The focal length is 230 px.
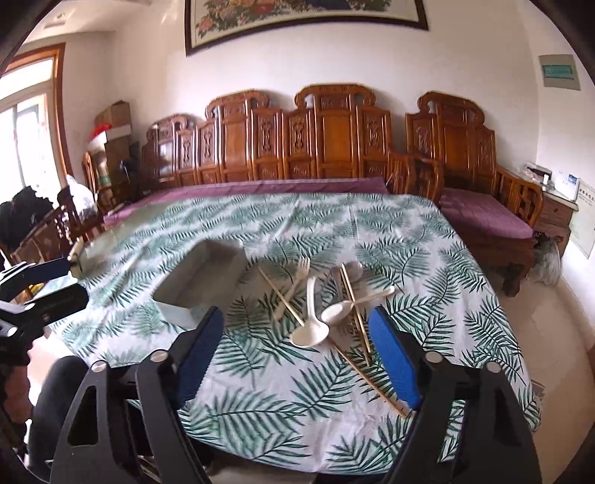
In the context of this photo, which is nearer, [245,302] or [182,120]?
[245,302]

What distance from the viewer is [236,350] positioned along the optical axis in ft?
1.03

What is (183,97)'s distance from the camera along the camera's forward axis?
1413mm

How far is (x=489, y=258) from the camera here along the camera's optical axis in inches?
31.29

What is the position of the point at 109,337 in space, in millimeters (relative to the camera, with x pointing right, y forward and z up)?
(-369, 317, -170)

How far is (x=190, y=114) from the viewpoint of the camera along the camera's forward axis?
1.48 m

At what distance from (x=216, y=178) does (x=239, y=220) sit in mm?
1090

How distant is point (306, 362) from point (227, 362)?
4.53 inches

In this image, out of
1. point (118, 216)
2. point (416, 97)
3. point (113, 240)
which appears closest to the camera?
point (113, 240)

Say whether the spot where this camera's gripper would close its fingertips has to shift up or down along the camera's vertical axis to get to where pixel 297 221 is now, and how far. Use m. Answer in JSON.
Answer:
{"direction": "up", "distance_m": 0.122}

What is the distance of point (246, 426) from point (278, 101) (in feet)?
5.51

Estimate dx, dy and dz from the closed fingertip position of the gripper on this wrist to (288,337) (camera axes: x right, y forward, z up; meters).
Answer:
(-0.013, 0.200, -0.093)

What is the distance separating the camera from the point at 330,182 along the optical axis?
1.33m

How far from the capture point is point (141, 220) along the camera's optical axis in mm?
835

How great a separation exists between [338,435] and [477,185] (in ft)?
5.38

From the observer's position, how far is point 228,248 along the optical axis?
498 mm

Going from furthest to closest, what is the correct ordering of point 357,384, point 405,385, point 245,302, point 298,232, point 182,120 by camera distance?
point 182,120
point 298,232
point 245,302
point 357,384
point 405,385

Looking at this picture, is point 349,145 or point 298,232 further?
point 349,145

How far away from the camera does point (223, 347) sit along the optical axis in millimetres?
317

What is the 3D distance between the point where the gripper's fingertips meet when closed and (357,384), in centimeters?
19.7

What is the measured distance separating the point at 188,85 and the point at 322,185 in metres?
1.42

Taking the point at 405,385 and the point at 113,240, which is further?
the point at 113,240

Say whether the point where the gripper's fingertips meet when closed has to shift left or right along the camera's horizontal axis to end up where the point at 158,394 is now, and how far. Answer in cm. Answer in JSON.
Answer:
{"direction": "left", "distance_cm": 4.6}

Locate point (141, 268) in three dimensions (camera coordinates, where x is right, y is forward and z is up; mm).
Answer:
(-417, 517, -46)

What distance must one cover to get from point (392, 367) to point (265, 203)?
0.78m

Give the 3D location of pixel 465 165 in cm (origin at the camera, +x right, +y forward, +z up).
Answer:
(111.5, 113.2, 56.7)

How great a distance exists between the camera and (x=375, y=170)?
133.1 centimetres
